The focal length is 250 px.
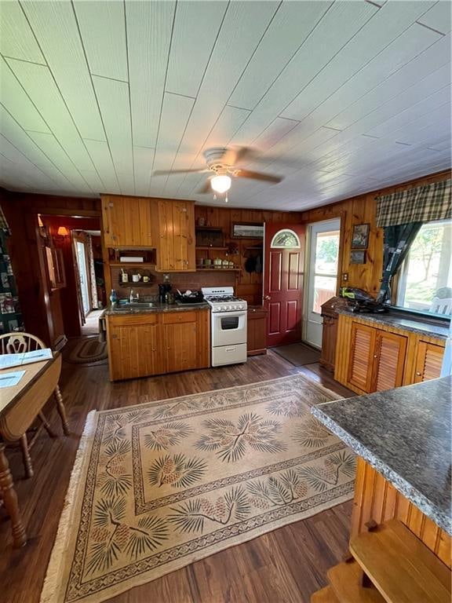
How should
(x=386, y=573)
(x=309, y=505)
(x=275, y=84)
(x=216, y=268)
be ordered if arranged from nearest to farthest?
(x=386, y=573)
(x=275, y=84)
(x=309, y=505)
(x=216, y=268)

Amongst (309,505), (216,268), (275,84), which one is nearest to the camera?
(275,84)

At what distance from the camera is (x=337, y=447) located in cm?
218

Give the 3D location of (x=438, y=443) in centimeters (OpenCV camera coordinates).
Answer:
(69, 46, 82)

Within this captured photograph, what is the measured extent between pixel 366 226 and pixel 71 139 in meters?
3.32

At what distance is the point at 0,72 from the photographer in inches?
45.9

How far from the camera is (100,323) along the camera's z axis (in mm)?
4363

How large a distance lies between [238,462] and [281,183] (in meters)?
2.76

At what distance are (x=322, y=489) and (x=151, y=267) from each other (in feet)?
11.3

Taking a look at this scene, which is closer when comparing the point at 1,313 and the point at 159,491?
the point at 159,491

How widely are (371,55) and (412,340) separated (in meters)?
2.22

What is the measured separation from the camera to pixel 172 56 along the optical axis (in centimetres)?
105

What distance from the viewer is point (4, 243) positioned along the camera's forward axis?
115 inches

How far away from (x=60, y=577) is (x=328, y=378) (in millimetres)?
3087

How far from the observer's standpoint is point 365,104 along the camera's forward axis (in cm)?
139

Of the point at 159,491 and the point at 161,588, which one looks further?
the point at 159,491

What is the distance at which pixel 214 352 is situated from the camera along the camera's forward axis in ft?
12.2

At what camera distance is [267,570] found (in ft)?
4.35

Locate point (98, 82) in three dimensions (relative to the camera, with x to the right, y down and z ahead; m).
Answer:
(-0.61, -1.06, 1.22)

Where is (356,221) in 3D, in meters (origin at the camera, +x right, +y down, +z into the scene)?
(1.80, -1.10, 3.49)

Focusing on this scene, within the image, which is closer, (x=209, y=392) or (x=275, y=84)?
(x=275, y=84)

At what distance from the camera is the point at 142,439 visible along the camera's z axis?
7.46ft

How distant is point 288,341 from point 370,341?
2.05m
